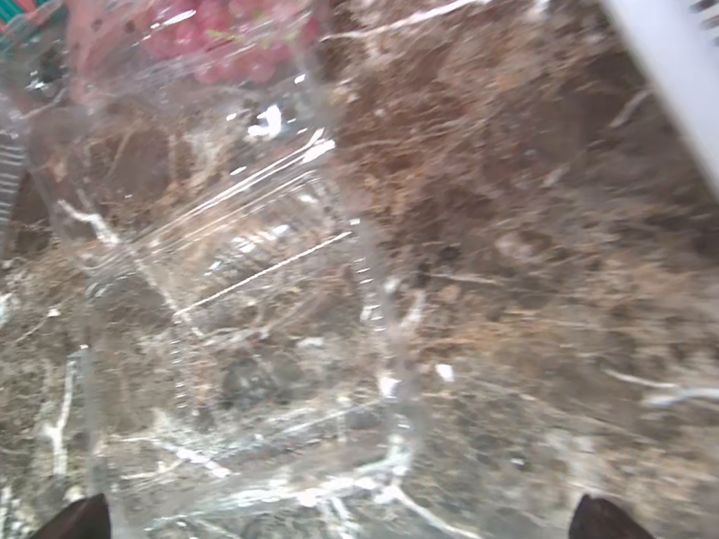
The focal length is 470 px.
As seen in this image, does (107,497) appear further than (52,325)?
No

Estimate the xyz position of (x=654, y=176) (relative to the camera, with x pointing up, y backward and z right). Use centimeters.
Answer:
(4.0, -22.0, 13.4)

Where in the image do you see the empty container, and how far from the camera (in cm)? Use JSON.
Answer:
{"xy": [222, 273], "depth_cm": 29.3}

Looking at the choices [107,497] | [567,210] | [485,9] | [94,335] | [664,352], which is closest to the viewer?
[664,352]

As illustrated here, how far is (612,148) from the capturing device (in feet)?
0.750

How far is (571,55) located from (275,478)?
259 millimetres

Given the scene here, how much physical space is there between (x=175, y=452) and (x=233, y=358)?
0.212 feet

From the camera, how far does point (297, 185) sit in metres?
0.286

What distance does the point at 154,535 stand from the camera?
27.5 centimetres

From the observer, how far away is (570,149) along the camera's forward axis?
0.235m

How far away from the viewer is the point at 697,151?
21.5cm

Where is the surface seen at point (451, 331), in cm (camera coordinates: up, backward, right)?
(-2.9, -23.8, 4.5)

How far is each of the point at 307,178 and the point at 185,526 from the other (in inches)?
7.96

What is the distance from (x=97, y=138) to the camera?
358 mm

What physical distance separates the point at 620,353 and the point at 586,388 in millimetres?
20

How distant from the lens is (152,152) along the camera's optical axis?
0.334 meters

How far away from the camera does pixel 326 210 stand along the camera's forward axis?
0.276m

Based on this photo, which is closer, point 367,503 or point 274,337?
point 367,503
